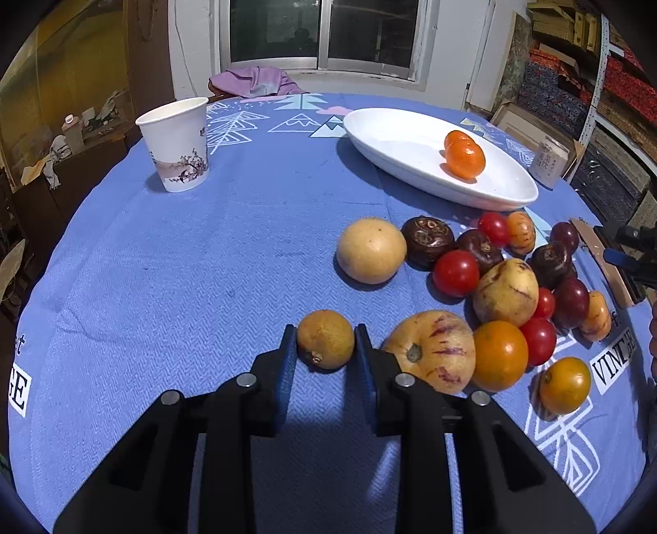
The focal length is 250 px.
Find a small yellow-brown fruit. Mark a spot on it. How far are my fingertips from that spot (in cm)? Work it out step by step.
Where the fingertips would meet: pixel (324, 336), depth ≈ 13.1 cm
Small yellow-brown fruit: pixel (325, 336), depth ≈ 10.7 cm
Forward = object depth - fingertip depth = 10.7 - 13.1 = -2.4 cm
Right of the fingertips ≈ 0.0 cm
Down from the fingertips ≈ -0.6 cm
Straight-line distance = sqrt(forward^2 + right^2 + down^2) = sqrt((-2.4)^2 + 0.0^2 + (-0.6)^2) = 2.5 cm
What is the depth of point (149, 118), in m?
0.171
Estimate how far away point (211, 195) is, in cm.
20.9
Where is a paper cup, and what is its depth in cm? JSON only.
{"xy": [172, 128], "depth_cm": 16.1}
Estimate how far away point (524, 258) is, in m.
0.183
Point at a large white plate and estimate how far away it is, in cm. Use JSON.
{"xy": [402, 141], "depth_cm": 30.1}
